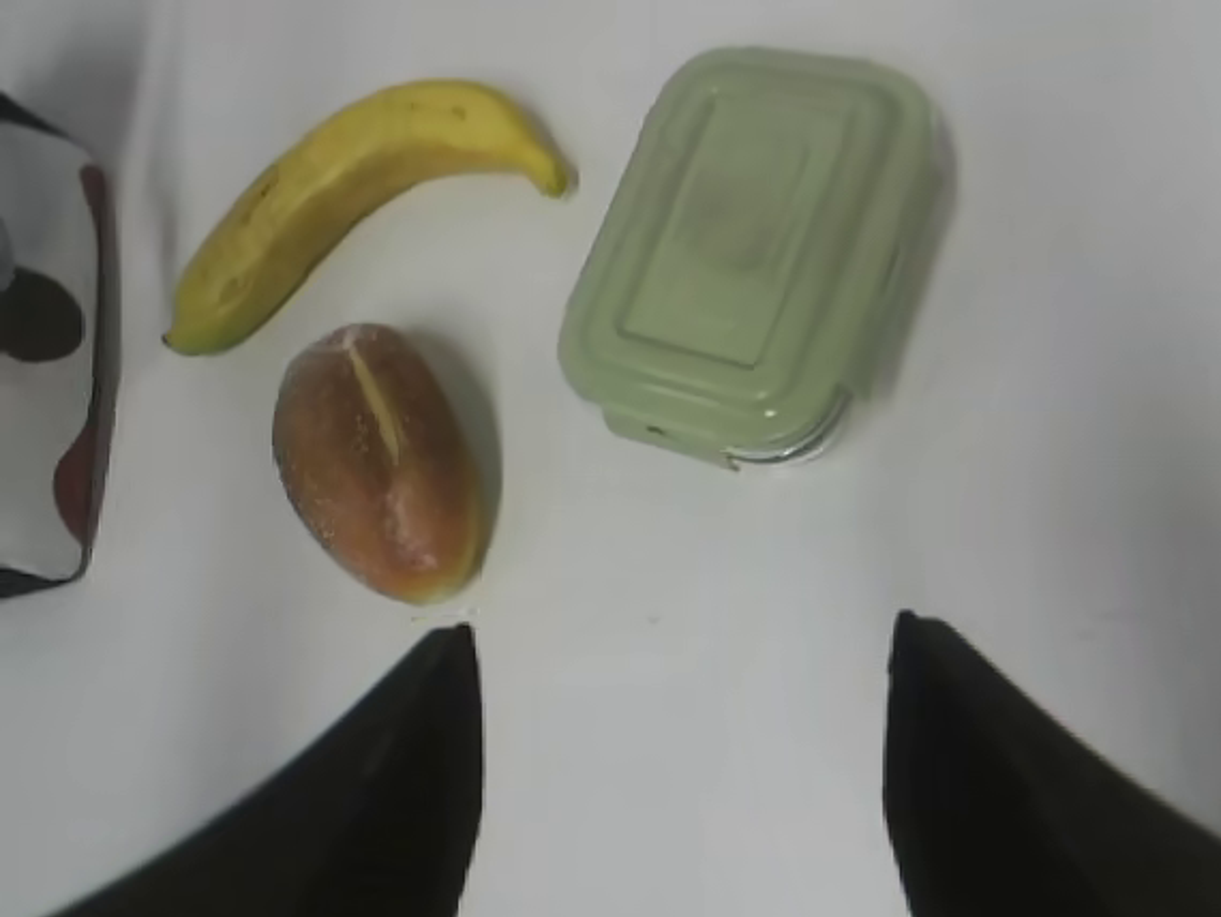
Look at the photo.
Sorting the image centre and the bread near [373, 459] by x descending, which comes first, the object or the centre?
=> The centre.
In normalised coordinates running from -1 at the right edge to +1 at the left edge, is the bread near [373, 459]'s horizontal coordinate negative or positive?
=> Positive.
